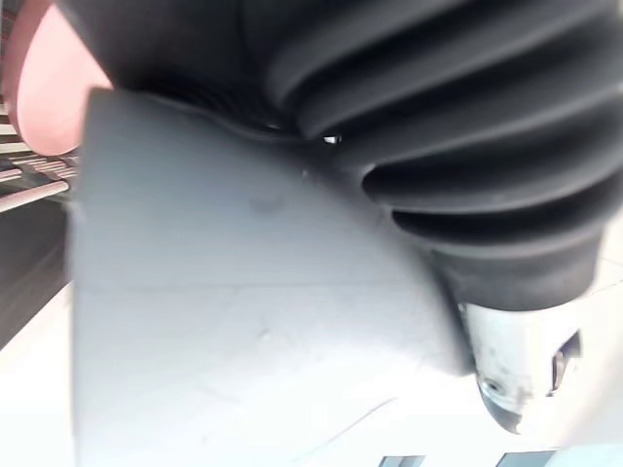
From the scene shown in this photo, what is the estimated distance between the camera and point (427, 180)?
0.060 meters

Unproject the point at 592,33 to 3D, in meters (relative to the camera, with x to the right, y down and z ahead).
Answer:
(0.041, -0.031, 0.043)

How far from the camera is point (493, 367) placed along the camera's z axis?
3.18 inches

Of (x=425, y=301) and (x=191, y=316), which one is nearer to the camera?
(x=191, y=316)

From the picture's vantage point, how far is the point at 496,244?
0.202 ft

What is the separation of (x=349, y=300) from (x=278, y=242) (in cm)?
2.2

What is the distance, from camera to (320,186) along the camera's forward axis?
68mm

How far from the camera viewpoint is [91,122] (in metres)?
0.054

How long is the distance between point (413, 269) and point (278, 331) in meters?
0.038

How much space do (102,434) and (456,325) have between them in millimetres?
83

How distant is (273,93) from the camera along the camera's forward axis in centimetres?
5.9

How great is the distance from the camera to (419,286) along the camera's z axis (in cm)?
7.7

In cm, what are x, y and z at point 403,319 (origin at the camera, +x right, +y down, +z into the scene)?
(2.1, 2.0, 7.6)

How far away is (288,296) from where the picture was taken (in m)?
0.064

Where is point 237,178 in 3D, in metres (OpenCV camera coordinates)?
(-0.018, -0.013, 0.062)

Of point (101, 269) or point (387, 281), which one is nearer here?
point (101, 269)

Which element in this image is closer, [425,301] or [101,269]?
[101,269]

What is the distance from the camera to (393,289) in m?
0.075

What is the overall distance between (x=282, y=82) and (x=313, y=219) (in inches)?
1.11

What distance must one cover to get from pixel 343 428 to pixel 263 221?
5.3 centimetres

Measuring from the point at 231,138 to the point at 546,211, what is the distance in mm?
65
